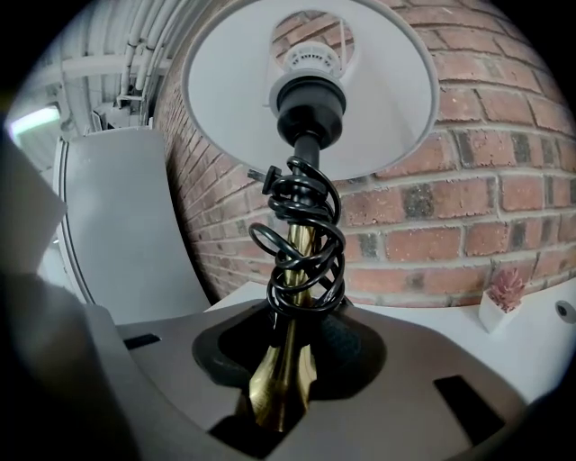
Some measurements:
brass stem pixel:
301,240
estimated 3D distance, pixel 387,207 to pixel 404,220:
2.9 cm
